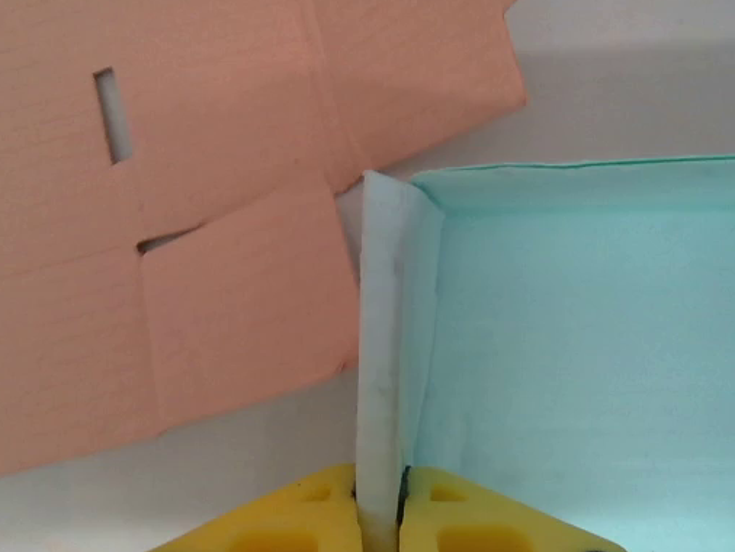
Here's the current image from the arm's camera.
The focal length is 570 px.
How far is the pink sheet @ (x=130, y=214) from where the picture was taken? approximately 11.8 cm
So how far away from us is the box floor @ (x=638, y=359) in this picture? approximately 11.1 cm
Pixel (x=647, y=382) — depth? approximately 11.1 cm
Range to pixel (x=186, y=442)? approximately 11.7 cm
Between the pink sheet @ (x=130, y=214) and the box floor @ (x=638, y=359), what's the distance? approximately 10.7 cm
How far is pixel (x=539, y=384) located from pixel (x=647, y=382)? approximately 2.1 cm
